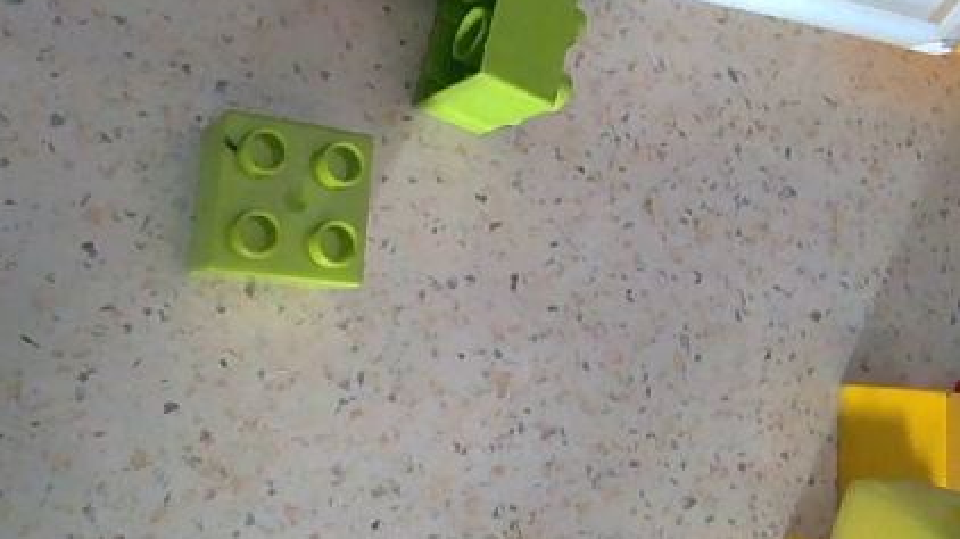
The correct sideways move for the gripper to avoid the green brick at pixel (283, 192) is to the right.
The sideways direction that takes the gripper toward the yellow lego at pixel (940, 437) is right.
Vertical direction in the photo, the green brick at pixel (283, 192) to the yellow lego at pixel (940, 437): down.
